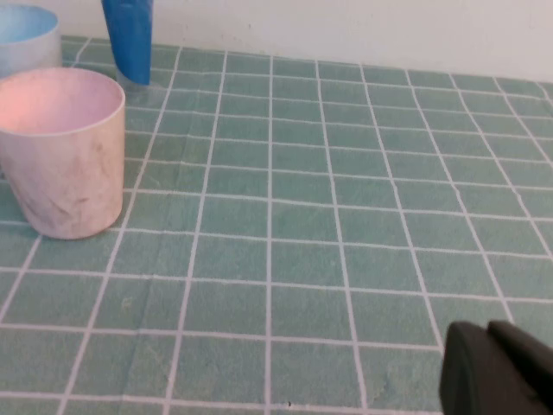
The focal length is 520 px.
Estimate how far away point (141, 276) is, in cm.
29.9
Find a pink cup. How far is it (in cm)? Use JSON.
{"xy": [63, 150], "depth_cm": 25.8}
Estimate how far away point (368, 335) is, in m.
0.285
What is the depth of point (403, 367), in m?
0.272
